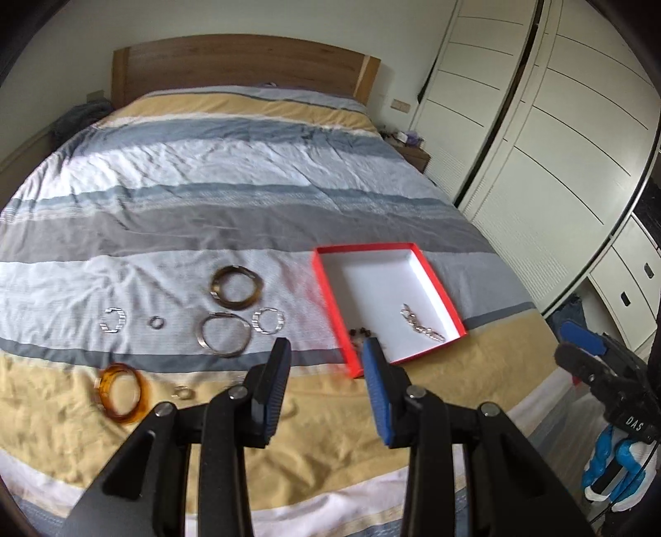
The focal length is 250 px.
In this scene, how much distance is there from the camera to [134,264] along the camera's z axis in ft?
1.081

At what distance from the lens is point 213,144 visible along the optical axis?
705 mm

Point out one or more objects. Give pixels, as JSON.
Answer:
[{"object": "brown bangle", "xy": [235, 286]}, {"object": "large silver hoop", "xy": [224, 333]}, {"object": "amber bangle", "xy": [122, 391]}]

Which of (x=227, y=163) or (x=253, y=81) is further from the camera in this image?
(x=253, y=81)

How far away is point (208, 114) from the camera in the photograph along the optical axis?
0.923m

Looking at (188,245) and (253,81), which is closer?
(188,245)

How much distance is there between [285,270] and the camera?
40.5cm

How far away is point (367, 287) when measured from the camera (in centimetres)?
42.5

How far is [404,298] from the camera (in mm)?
429

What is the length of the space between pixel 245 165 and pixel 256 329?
51.4 centimetres

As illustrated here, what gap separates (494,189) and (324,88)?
1.289 meters

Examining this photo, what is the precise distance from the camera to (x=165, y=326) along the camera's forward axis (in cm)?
28.6

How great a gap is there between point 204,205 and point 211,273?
0.198 meters

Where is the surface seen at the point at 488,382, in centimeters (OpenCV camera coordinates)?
(27.6, 17.9, 34.4)

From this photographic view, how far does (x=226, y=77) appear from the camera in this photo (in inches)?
44.89

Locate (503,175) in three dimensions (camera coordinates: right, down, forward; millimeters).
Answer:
(1025, -595, 1122)

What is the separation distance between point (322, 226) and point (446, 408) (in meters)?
0.472

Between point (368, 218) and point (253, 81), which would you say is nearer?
point (368, 218)
